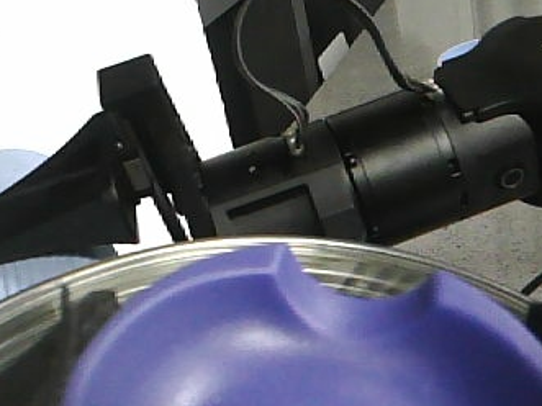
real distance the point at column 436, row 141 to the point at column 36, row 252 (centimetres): 15.9
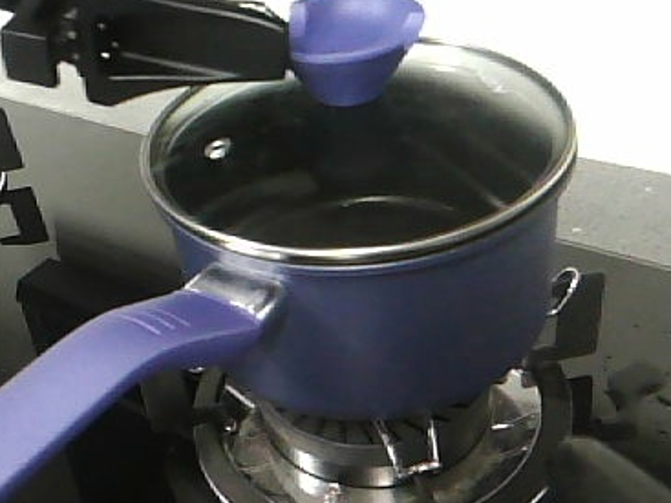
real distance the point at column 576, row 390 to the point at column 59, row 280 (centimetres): 32.1
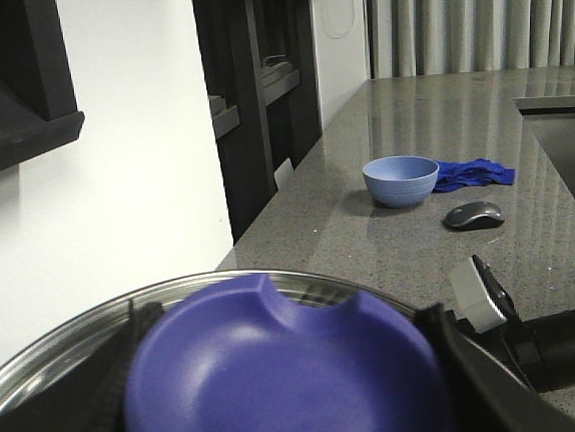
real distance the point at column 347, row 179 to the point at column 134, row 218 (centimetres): 62.9
